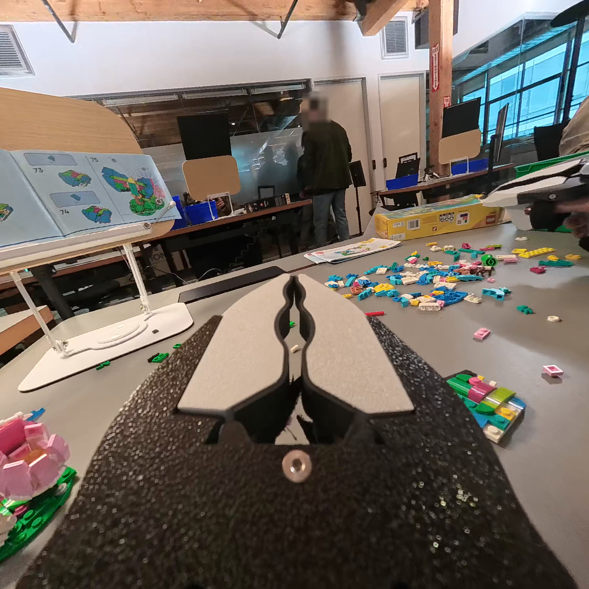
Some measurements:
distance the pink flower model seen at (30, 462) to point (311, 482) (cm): 21.1
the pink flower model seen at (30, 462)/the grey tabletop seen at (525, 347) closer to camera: pink flower model
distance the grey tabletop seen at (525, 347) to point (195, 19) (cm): 457.2
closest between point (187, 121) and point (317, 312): point (317, 312)
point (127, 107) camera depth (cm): 315.1
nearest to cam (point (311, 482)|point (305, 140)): point (311, 482)
